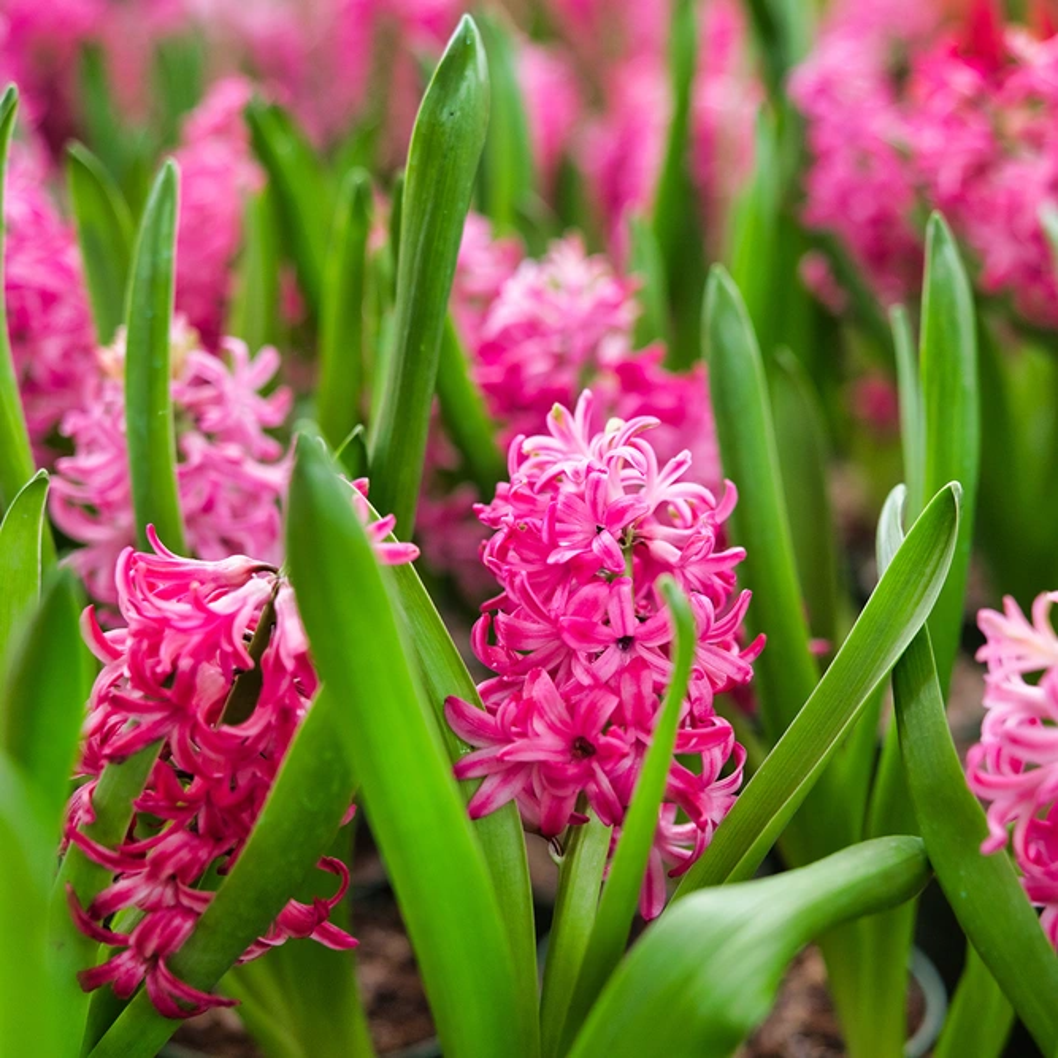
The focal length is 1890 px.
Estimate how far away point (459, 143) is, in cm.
49.5
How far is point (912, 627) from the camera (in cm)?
44.5
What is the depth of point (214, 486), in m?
0.572
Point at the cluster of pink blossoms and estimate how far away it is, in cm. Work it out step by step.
Pixel: (603, 640)
Edges: (589, 392), (646, 916)
Span in the image = sqrt((646 - 589)^2 + (916 - 392)^2) = 527 px
Physical span ≈ 12.1 cm
Distance = focal length * physical span / span in the image = 1890 * 12.1 / 527 = 43.4 cm
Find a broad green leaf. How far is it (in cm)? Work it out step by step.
Pixel: (425, 265)
Edges: (397, 532), (468, 18)
Span in the image = sqrt((468 - 397)^2 + (532 - 18)^2) = 519 px
Physical span ≈ 13.8 cm
Distance = focal length * physical span / span in the image = 1890 * 13.8 / 519 = 50.3 cm
